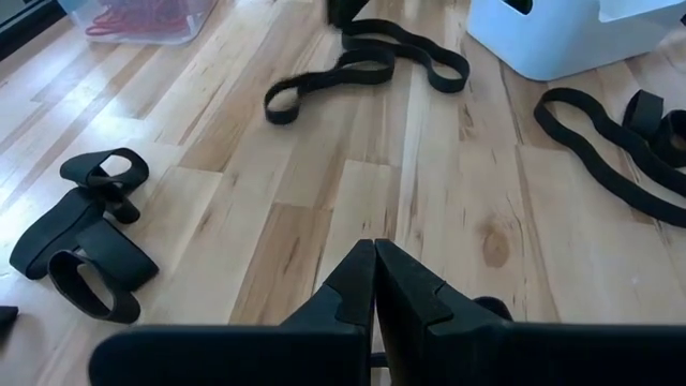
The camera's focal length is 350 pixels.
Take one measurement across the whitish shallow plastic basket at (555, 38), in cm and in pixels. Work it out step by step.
Physical size ≈ 18.3 cm
Opposite edges: (477, 40), (660, 40)
Apparent size = 660 − 477 = 183 px
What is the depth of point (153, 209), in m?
0.24
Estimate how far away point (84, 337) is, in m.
0.19
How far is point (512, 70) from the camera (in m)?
0.35
